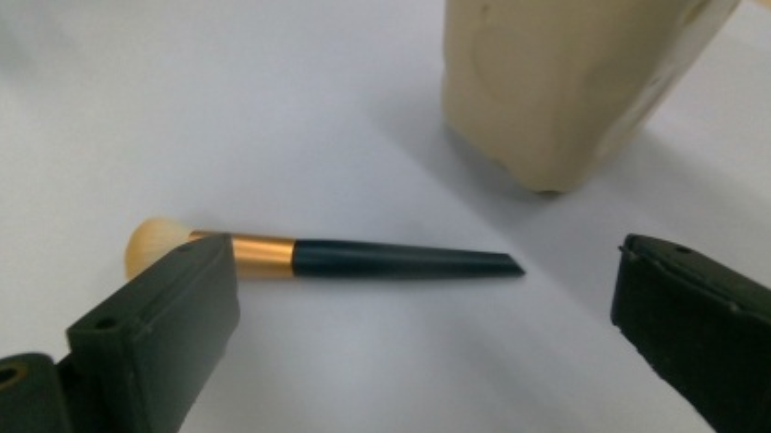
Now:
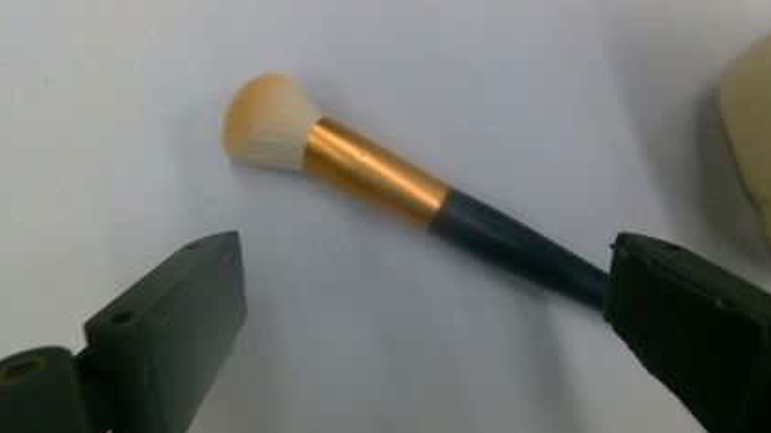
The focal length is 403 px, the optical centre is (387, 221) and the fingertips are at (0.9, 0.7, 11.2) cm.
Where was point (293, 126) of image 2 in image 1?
[172, 242]
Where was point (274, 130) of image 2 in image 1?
[158, 250]
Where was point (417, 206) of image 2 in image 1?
[277, 259]
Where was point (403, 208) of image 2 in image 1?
[269, 265]
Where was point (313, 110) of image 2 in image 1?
[186, 228]
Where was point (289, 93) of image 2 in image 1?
[164, 223]
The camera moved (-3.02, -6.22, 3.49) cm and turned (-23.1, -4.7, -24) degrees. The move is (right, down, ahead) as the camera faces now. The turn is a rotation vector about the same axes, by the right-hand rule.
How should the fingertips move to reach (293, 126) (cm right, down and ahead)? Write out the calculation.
Match in image 1: (172, 242)
Lens distortion: small
Without the rotation = (172, 242) rotated by (23.1, 4.7, 24) degrees = (238, -11)
Shift in y = -11 - 126 = -137 px
Pixels from centre = -11 - 221 = -232 px
Depth = (focal length × move down - pixels from centre × move ahead) / shift = (403 × (-6.22) - (-232) × 3.49) / (-137) = (-2506.66 - (-809.68)) / (-137) = -1696.98 / (-137) = 12.4 cm
Right of the camera = (x - centre x) × depth / focal length = (293 - 387) × 12.4 / 403 = -2.9 cm
Down from the camera = (y - centre y) × depth / focal length = (126 - 221) × 12.4 / 403 = -2.9 cm
From the fingertips = (right, down, depth) - fingertips = (-2.9, -2.9, 12.4) - (0.9, 0.7, 11.2) = (-3.8, -3.6, 1.2) cm
Is that point where the fingertips would close? no
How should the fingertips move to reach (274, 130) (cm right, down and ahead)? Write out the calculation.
Match in image 1: (158, 250)
Lens distortion: small
Without the rotation = (158, 250) rotated by (23.1, 4.7, 24) degrees = (222, -8)
Shift in y = -8 - 130 = -138 px
Pixels from centre = -8 - 221 = -229 px
Depth = (focal length × move down - pixels from centre × move ahead) / shift = (403 × (-6.22) - (-229) × 3.49) / (-138) = (-2506.66 - (-799.21)) / (-138) = -1707.45 / (-138) = 12.4 cm
Right of the camera = (x - centre x) × depth / focal length = (274 - 387) × 12.4 / 403 = -3.5 cm
Down from the camera = (y - centre y) × depth / focal length = (130 - 221) × 12.4 / 403 = -2.8 cm
From the fingertips = (right, down, depth) - fingertips = (-3.5, -2.8, 12.4) - (0.9, 0.7, 11.2) = (-4.4, -3.5, 1.2) cm
Is that point where the fingertips would close? no
